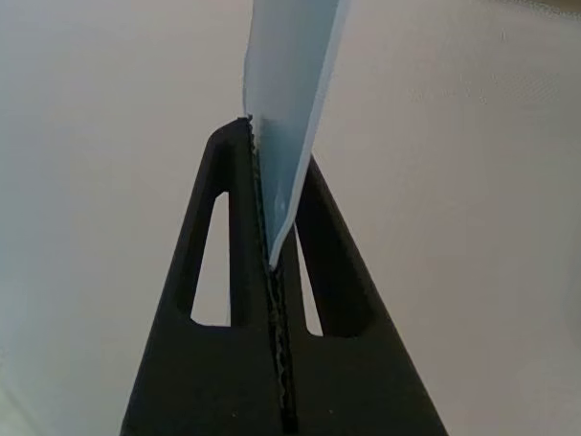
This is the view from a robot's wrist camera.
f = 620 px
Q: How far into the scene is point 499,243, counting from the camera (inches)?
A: 11.8 inches
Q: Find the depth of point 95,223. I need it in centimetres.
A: 58.2 centimetres
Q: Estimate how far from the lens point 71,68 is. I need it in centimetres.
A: 49.5 centimetres
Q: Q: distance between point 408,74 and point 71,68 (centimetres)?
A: 32.1 centimetres
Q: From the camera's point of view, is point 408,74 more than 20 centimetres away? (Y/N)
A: Y
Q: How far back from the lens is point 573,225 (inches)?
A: 10.7 inches
